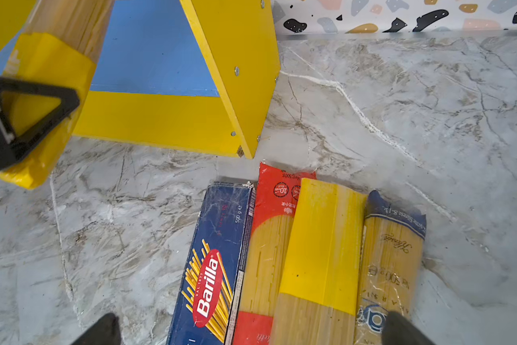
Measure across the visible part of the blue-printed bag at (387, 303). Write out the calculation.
Real span ≈ 5.3 cm
Edge pixels: (357, 301), (410, 306)
Span in the image = √((410 − 357)² + (306 − 301)²) = 53 px
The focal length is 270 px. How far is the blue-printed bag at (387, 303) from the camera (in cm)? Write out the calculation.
Depth = focal length × real span / span in the image = 270 × 5.3 / 53 = 27.0 cm
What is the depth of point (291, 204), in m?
0.349
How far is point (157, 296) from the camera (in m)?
0.366
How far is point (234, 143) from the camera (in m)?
0.446
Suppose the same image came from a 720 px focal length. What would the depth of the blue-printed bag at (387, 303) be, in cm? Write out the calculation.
Depth = focal length × real span / span in the image = 720 × 5.3 / 53 = 72.0 cm
